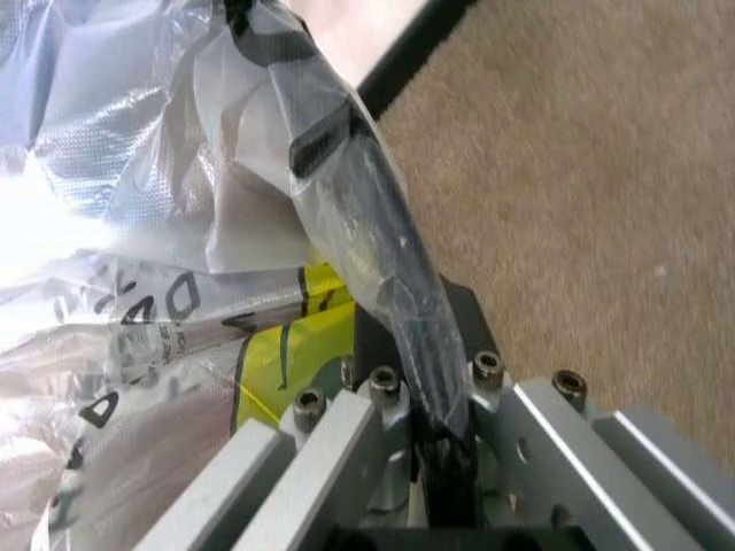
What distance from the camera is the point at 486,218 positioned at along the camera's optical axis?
393 millimetres

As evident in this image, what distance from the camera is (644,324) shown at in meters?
0.302

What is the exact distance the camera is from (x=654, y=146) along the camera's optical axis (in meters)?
0.319

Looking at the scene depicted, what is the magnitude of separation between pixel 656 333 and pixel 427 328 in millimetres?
296

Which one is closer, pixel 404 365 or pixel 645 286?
pixel 404 365

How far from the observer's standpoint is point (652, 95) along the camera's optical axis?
1.067 feet

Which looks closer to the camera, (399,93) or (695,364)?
(695,364)

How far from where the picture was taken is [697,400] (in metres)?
0.274

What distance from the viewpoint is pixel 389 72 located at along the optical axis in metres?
0.441

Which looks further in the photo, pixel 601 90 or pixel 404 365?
pixel 601 90

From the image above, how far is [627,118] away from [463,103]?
16.0cm

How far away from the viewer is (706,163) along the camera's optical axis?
0.970 feet

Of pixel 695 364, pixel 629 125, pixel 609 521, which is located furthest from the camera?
pixel 629 125

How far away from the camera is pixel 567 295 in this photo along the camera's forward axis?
33.9 centimetres

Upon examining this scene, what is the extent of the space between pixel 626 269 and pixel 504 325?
108 millimetres

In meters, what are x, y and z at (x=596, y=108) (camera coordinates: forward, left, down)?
(0.350, -0.222, -0.122)

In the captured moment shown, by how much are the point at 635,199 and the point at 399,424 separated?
1.096 ft

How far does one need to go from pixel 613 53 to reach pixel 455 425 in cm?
38.3

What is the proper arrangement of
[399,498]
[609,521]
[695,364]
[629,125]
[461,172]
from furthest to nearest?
[461,172] → [629,125] → [695,364] → [399,498] → [609,521]

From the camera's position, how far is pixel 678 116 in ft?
1.025

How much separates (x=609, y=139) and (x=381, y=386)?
1.158 feet

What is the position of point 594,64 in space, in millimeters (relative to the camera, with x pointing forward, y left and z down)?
(357, -224, -156)

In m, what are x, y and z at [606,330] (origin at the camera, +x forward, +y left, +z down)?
(0.317, -0.209, 0.032)
